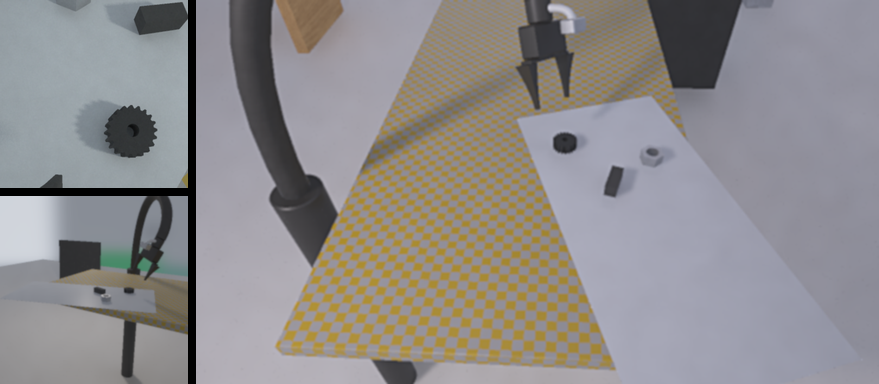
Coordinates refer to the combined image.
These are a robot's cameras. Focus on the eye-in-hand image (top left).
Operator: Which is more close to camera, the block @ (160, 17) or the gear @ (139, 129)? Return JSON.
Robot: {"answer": "gear"}
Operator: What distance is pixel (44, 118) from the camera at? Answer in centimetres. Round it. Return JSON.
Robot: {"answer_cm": 20}
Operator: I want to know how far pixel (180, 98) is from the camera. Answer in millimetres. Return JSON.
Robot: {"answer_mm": 226}
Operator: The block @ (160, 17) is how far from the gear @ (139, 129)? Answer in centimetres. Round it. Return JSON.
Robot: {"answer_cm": 13}
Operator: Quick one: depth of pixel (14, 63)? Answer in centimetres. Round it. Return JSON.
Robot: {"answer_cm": 22}
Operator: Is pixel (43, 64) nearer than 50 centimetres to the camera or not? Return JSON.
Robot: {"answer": true}
